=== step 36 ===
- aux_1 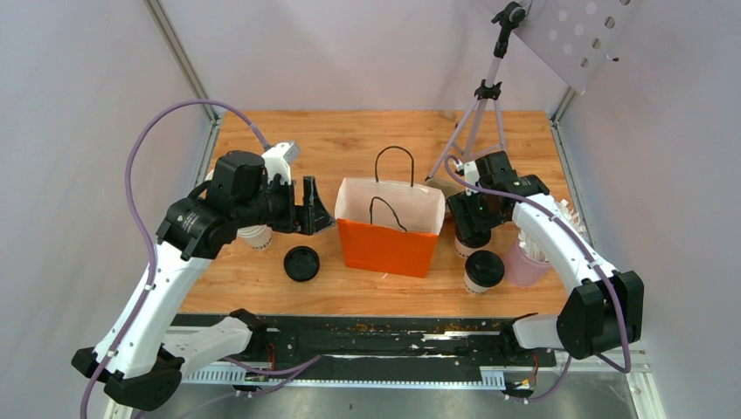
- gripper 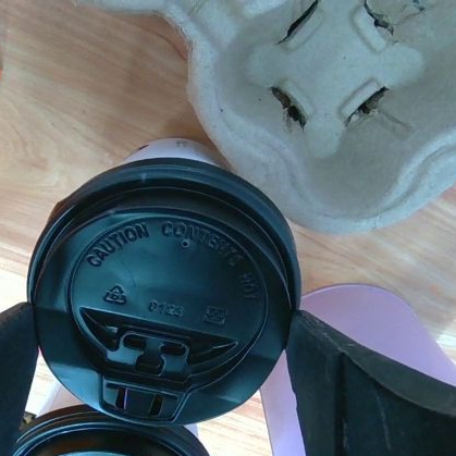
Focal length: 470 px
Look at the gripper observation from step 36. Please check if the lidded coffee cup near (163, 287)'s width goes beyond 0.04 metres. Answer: Yep
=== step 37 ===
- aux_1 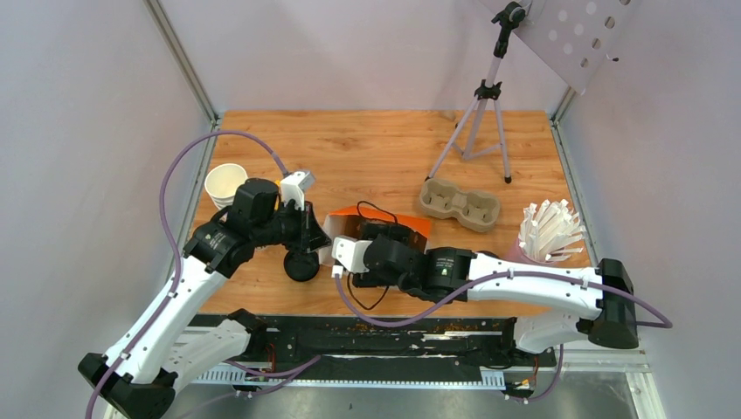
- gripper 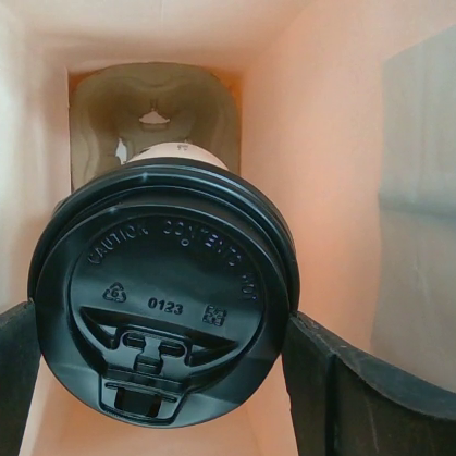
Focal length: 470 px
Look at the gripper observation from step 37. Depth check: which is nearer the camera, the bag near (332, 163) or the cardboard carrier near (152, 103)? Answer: The bag
